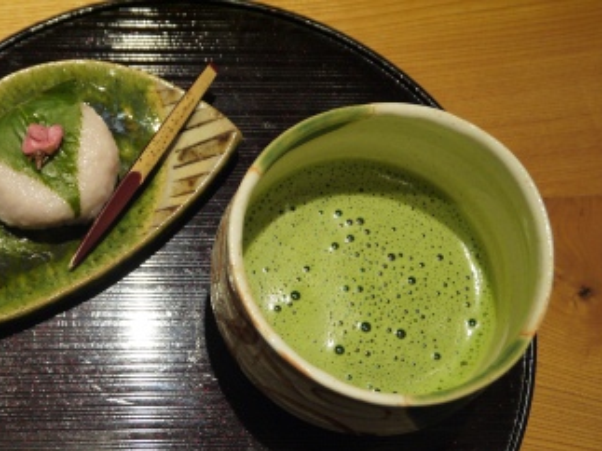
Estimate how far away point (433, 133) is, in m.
0.277
